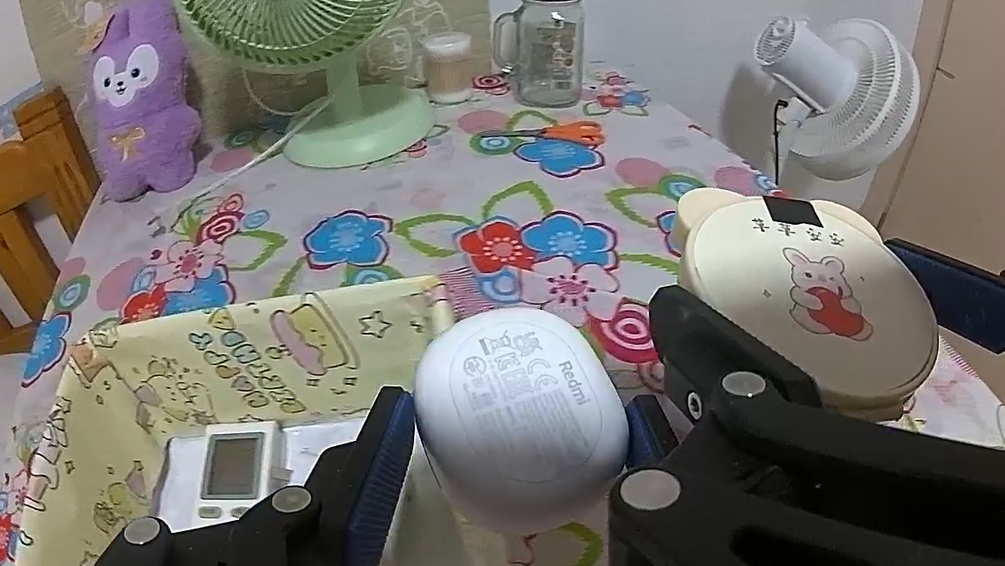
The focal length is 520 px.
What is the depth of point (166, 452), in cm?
24.4
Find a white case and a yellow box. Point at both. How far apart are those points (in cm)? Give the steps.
White case: at (522, 421), depth ≈ 10.5 cm
Yellow box: at (110, 396), depth ≈ 20.3 cm
Difference in the image plane ≈ 21.0 cm
Depth difference = 20.3 - 10.5 = 9.8 cm
Distance = sqrt(difference in the image plane^2 + depth difference^2) = sqrt(21.0^2 + 9.8^2) = 23.2 cm
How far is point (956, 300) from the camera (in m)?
0.103
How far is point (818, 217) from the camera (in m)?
0.134
